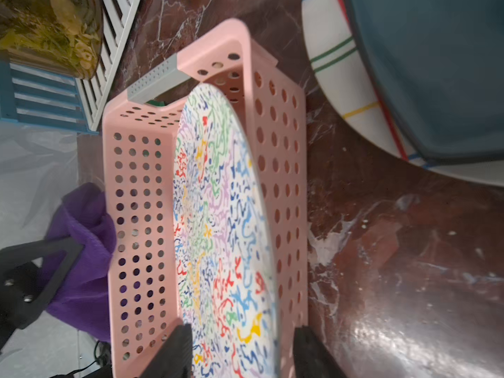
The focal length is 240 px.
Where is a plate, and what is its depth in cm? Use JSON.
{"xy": [227, 274], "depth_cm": 15.0}
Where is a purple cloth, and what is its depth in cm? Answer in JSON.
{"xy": [80, 304], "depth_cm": 26.5}
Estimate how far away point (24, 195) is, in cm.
59.1
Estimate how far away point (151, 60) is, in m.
0.342
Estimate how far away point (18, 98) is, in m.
0.422
